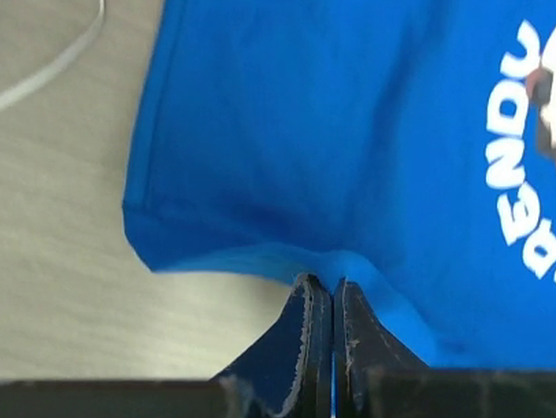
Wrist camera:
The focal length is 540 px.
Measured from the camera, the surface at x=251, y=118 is 28.9 cm away.
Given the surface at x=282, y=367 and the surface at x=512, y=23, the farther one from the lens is the surface at x=512, y=23.
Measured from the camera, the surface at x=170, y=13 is 27.9 cm away.
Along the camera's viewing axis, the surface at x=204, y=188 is 29.5 cm out.
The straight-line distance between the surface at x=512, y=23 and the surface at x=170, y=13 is 19.2 cm.
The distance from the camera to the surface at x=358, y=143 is 29.5 cm.
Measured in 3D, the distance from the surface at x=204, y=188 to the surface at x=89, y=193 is 5.8 cm.
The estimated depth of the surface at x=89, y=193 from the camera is 28.8 cm.
